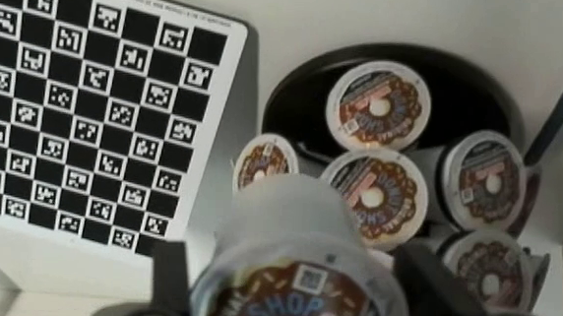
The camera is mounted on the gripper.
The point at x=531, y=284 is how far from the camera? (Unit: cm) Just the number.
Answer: 36.3
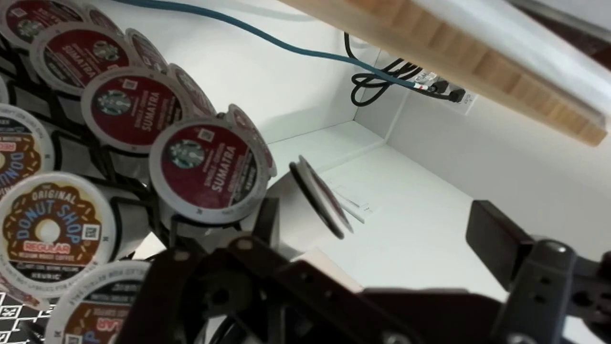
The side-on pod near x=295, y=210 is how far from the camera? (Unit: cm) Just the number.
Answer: 16.9
